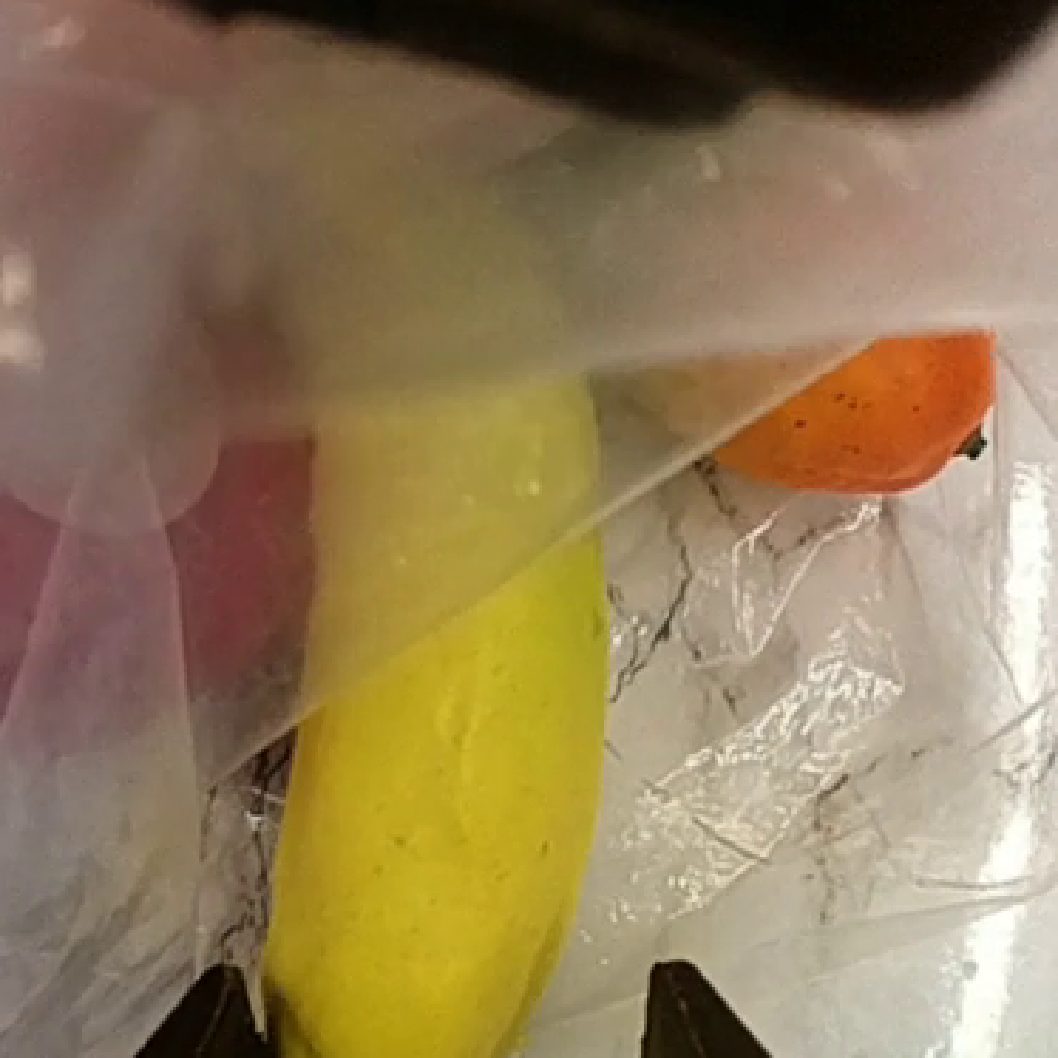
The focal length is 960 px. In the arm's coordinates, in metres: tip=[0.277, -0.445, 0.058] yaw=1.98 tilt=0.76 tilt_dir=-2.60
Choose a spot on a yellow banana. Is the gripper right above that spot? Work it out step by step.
Yellow banana: pixel (438, 855)
Going straight down, the gripper lands at: (449, 1005)
Gap right in the image: about 0.001 m
Gap up in the image: about 0.018 m
Image right, in the arm's axes = (cos(yaw), sin(yaw)) = (cos(1.98), sin(1.98)) = (-0.398, 0.917)
Image up, in the arm's axes = (-sin(yaw), cos(yaw)) = (-0.917, -0.398)
Move = gap right * image right + gap up * image up = 0.001 * (-0.398, 0.917) + 0.018 * (-0.917, -0.398) = (-0.017, -0.006) m
Goal = tip + move = (0.277, -0.445) + (-0.017, -0.006) = (0.260, -0.451) m
Length of the move = sqrt((-0.017)^2 + (-0.006)^2) = 0.018 m
Lined up (within 0.02 m)? 0.018 < 0.02, so yes
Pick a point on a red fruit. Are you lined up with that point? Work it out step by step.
Red fruit: pixel (55, 602)
Going straight down, the gripper lands at: (449, 1005)
Gap right in the image: about -0.082 m
Gap up in the image: about 0.060 m
Image right, in the arm's axes = (cos(yaw), sin(yaw)) = (cos(1.98), sin(1.98)) = (-0.398, 0.917)
Image up, in the arm's axes = (-sin(yaw), cos(yaw)) = (-0.917, -0.398)
Move = gap right * image right + gap up * image up = -0.082 * (-0.398, 0.917) + 0.060 * (-0.917, -0.398) = (-0.022, -0.099) m
Goal = tip + move = (0.277, -0.445) + (-0.022, -0.099) = (0.255, -0.544) m
Length of the move = sqrt((-0.022)^2 + (-0.099)^2) = 0.101 m
Lined up (within 0.02 m)? 0.101 >= 0.02, so no
